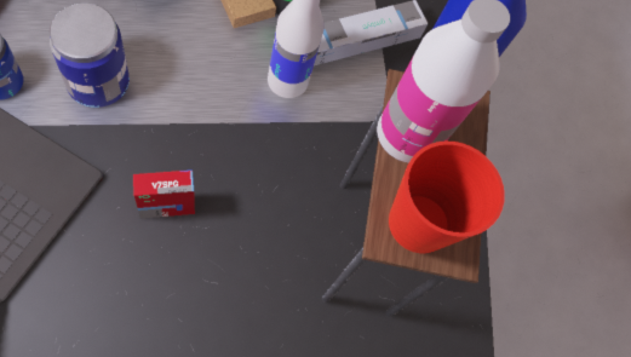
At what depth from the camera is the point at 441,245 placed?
547 mm

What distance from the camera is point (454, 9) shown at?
0.75m

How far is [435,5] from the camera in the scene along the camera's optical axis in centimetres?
104.5

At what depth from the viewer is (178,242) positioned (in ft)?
2.74

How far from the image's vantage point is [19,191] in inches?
31.96

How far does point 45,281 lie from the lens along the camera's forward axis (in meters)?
0.79

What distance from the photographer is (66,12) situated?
0.79 meters

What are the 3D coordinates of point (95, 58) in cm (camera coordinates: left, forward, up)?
(27.1, 78.0, 14.8)

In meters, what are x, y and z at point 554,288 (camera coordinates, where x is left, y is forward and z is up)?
(-0.606, 1.715, -0.281)

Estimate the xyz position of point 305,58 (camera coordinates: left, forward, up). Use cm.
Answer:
(1.3, 84.8, 15.6)

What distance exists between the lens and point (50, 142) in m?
0.84

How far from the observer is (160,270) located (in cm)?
81.6
